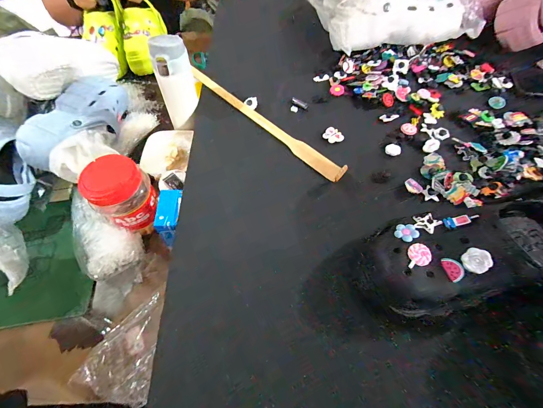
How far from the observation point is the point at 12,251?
0.410 metres

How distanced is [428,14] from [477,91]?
18.2cm

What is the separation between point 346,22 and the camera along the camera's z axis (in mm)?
508

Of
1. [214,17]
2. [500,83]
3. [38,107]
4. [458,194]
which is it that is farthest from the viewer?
[214,17]

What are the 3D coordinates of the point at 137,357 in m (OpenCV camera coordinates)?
(-0.199, 0.229, 0.390)

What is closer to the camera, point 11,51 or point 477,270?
point 477,270

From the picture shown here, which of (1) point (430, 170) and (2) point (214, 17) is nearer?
(1) point (430, 170)

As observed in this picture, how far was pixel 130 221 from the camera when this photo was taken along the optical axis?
43.9 centimetres

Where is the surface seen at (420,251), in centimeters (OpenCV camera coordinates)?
(15.5, 5.0, 27.3)

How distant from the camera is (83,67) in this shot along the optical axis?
0.548m

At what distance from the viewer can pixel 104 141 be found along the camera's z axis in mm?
517

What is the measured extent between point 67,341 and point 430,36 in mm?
863

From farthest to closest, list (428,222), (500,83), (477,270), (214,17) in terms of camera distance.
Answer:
(214,17) → (500,83) → (428,222) → (477,270)

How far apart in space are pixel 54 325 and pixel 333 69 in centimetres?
67.3

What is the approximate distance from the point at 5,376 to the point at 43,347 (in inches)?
1.82

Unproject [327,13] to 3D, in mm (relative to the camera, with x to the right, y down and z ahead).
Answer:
(125, -429, 588)

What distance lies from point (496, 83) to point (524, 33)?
114 millimetres

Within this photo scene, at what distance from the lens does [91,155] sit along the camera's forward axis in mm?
486

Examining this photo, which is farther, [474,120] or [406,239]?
[474,120]

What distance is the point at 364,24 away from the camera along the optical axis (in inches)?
20.18

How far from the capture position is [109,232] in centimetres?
44.0

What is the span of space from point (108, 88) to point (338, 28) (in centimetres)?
50.9

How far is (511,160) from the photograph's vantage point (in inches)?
16.02
